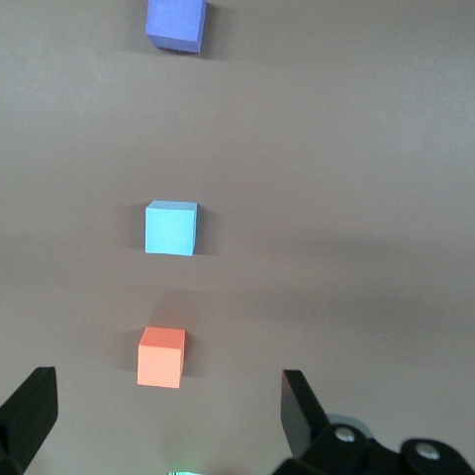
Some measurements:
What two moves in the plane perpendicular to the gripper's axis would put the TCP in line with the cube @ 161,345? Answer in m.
Left by 0.038 m; down by 0.135 m.

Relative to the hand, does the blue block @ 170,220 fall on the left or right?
Left!

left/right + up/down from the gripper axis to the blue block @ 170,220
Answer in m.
Left by 0.020 m; up by 0.047 m.

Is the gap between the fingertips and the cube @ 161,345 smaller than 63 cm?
yes

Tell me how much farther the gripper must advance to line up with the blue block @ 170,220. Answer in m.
About 0.316 m.

